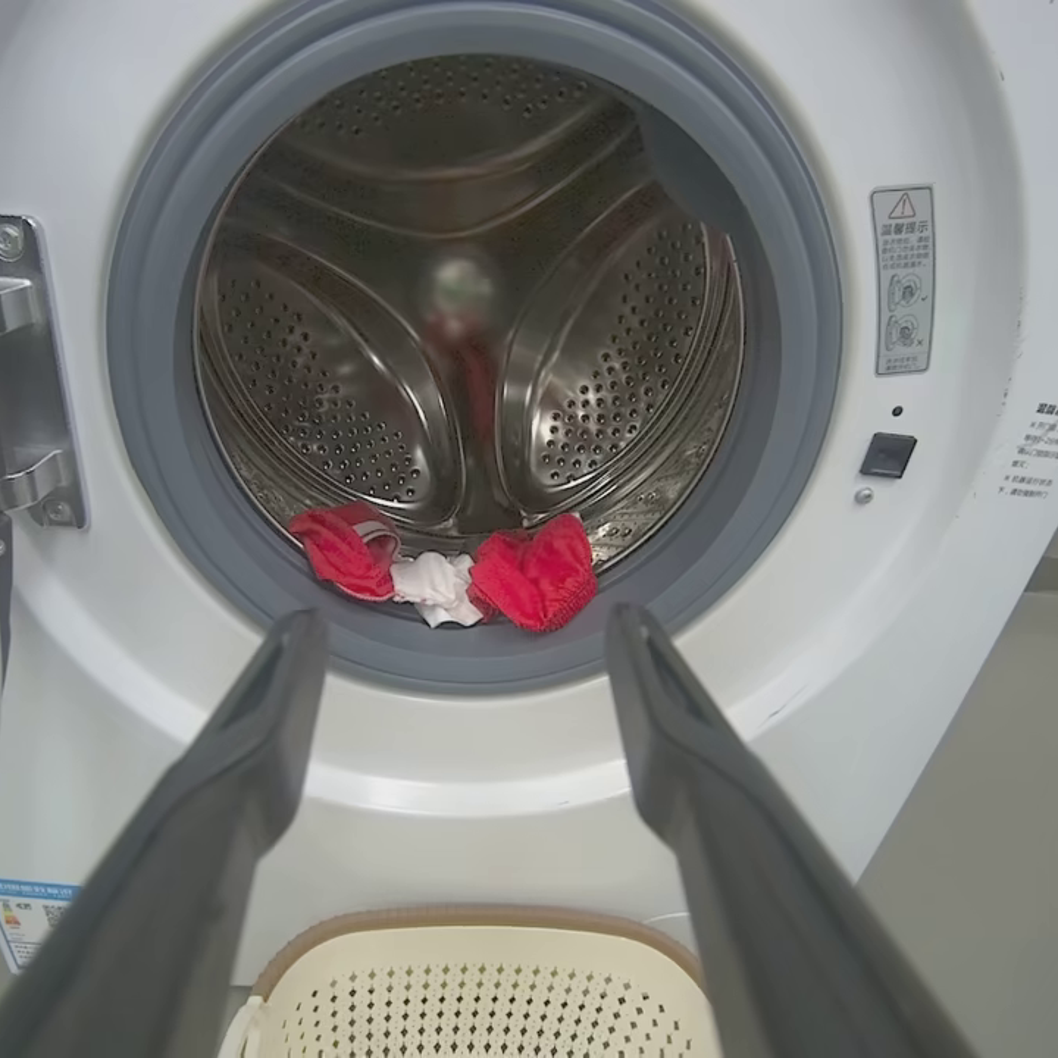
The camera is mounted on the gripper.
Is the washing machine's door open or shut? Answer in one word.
Open
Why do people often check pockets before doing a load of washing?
Things left in pockets, such as tissues, coins or pens, can make a mess or cause damage in the wash.
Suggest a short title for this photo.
Gripper Reaching Toward Laundry
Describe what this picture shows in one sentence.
Two dark gripper fingers point toward a white front-loading machine with red and white fabric items at the drum's opening and a cream basket below.
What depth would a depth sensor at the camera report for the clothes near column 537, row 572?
roughly 443 mm
